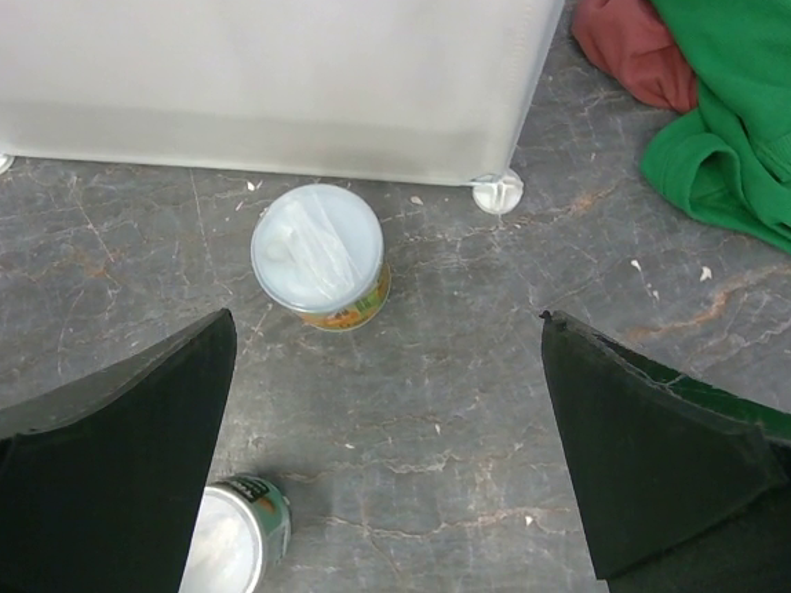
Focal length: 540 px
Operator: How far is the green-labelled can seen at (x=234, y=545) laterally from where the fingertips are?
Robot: Something like 8.0 cm left.
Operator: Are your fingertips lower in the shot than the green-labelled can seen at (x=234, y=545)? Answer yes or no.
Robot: No.
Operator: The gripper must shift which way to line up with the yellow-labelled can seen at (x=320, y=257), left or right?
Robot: Left, no doubt.
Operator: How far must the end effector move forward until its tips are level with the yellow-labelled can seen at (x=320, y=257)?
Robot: 11.2 cm forward.
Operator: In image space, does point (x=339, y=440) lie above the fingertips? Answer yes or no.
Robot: No.
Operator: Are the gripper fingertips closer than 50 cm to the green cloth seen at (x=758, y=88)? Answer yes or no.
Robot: yes
